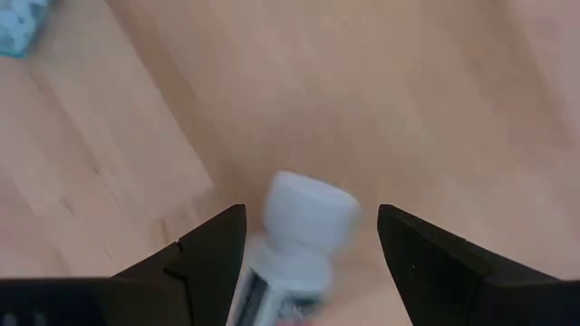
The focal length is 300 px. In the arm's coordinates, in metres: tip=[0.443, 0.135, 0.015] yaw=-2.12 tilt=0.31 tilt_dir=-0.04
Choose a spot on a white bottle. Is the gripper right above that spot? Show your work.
White bottle: pixel (311, 212)
Where the gripper would land: (317, 207)
Error right in the picture ~ -0.003 m
Error up in the picture ~ -0.003 m
Picture right, in the arm's axes = (cos(yaw), sin(yaw)) = (cos(-2.12), sin(-2.12)) = (-0.522, -0.853)
Picture up, in the arm's axes = (-sin(yaw), cos(yaw)) = (0.853, -0.522)
Move = error right * picture right + error up * picture up = -0.003 * (-0.522, -0.853) + (-0.003) * (0.853, -0.522) = (-0.001, 0.004) m
Target = tip + move = (0.443, 0.135) + (-0.001, 0.004) = (0.442, 0.139) m
Length of the move = sqrt((-0.001)**2 + 0.004**2) = 0.004 m
Lined up (within 0.02 m)? 0.004 < 0.02, so yes
